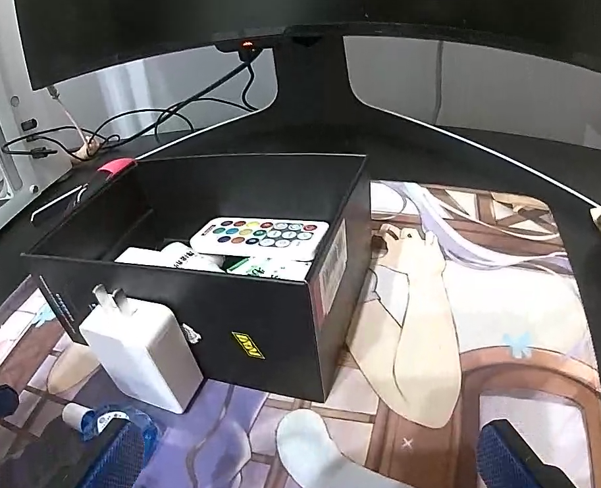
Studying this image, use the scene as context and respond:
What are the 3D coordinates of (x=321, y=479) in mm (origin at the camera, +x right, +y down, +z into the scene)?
(8, 96, 145)

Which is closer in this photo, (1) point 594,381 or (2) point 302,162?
(1) point 594,381

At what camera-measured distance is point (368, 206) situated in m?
0.234

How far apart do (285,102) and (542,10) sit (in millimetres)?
331

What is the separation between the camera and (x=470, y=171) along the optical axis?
0.362 meters

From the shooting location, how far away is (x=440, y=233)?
0.280m

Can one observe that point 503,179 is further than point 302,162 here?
Yes

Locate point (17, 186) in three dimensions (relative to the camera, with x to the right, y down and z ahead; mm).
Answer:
(-382, -95, 449)

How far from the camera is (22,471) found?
0.503ft

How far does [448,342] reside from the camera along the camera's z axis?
198 millimetres

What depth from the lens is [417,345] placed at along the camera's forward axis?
0.200 meters

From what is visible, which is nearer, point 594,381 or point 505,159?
point 594,381

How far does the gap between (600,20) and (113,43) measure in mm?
439

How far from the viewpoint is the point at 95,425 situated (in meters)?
0.164

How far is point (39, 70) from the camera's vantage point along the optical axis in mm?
388

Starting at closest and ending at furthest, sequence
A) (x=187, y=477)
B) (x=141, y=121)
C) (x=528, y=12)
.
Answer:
(x=187, y=477)
(x=528, y=12)
(x=141, y=121)

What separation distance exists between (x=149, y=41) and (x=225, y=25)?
8.3 centimetres

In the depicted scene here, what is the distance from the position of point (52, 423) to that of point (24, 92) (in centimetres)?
45.4

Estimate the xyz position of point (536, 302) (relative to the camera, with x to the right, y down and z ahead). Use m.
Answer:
(0.142, 0.031, 0.212)

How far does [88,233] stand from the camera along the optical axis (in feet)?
0.791

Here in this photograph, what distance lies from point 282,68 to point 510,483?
48.6 centimetres

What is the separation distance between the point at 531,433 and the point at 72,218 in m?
0.281

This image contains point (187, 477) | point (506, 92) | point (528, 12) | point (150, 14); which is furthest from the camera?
point (506, 92)
